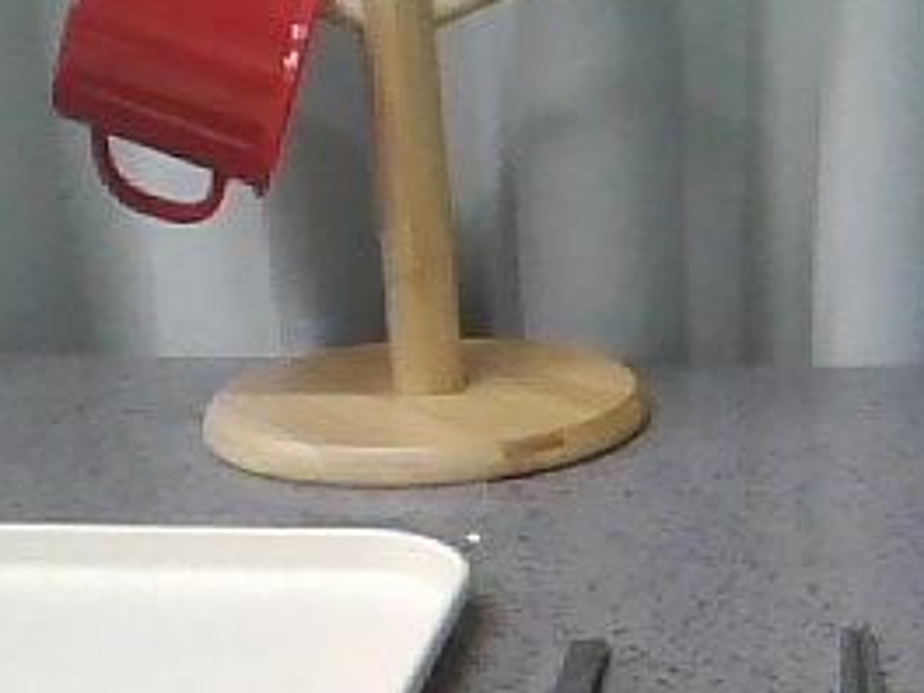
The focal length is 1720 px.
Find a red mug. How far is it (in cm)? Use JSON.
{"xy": [183, 43], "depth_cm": 50.2}
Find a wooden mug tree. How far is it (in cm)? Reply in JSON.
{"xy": [432, 404], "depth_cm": 57.3}
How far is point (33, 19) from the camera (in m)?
0.662
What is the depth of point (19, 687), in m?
0.397
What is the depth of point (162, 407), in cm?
61.3
